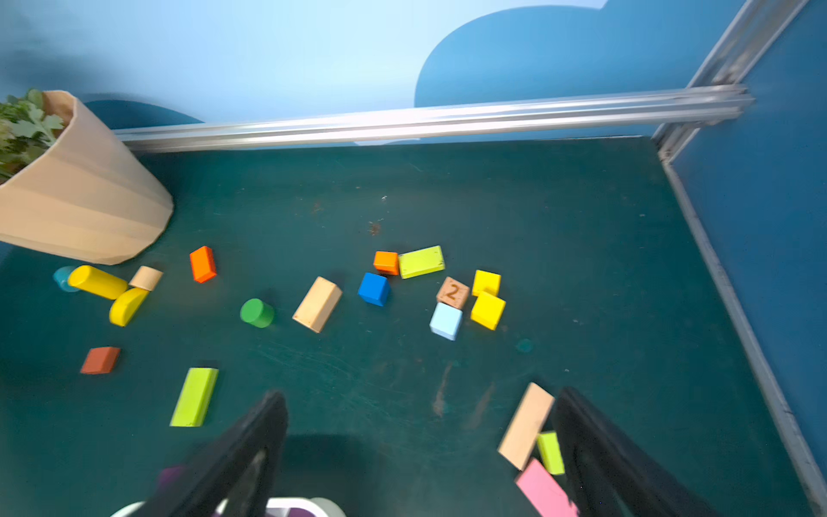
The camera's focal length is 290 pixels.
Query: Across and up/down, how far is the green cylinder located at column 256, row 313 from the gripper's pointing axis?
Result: 21.0 cm left; 15.9 cm down
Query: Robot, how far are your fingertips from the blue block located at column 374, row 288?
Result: 29.1 cm
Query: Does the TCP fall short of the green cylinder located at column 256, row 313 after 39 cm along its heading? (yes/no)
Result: no
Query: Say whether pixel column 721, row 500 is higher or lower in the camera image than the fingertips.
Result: lower
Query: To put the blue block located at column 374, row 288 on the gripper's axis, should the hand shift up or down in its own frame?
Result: down
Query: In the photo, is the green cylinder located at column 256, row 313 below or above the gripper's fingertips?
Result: above
